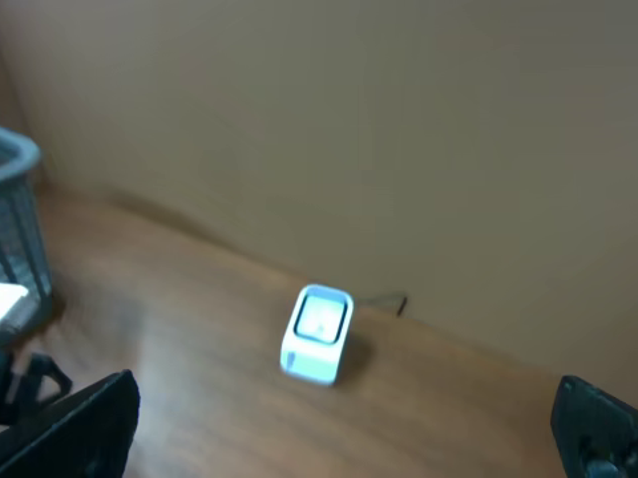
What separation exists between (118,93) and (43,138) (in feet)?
1.03

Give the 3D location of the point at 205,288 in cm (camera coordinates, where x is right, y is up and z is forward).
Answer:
(-20.6, -9.1, 80.3)

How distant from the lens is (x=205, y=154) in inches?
30.18

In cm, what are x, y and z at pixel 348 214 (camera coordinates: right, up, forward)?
(4.9, 4.0, 69.5)

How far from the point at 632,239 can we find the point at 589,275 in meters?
0.07

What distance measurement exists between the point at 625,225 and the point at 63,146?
3.417 feet

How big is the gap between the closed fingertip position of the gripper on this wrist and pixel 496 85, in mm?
484

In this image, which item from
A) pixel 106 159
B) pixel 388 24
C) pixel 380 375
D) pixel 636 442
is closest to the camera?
pixel 636 442

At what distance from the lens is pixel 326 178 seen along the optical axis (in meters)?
0.68

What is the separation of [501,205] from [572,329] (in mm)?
237

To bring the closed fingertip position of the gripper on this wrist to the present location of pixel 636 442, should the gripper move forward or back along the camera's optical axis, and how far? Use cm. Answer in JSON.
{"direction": "back", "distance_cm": 2.9}

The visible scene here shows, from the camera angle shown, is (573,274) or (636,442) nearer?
(636,442)

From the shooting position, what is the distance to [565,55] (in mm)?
434

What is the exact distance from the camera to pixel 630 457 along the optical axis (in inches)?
2.63

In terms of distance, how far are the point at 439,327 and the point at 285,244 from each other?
31.6cm

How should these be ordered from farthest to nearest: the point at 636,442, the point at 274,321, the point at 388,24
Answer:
the point at 274,321
the point at 388,24
the point at 636,442

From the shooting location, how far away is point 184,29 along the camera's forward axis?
25.14 inches

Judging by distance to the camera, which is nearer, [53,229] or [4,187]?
[4,187]

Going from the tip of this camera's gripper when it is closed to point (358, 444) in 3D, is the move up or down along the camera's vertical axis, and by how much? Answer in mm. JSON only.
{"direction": "down", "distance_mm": 247}

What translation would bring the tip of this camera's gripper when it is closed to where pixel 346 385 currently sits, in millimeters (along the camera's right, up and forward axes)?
(37, -190, 563)

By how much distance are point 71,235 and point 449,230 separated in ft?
2.45

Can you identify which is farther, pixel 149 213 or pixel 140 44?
pixel 149 213

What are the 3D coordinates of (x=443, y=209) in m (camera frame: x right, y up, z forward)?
(0.179, 0.043, 0.609)

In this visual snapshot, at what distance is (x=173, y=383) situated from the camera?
649mm

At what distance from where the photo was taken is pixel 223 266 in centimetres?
85.5

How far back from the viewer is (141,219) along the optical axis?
95.6 centimetres

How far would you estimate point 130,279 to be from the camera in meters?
0.81
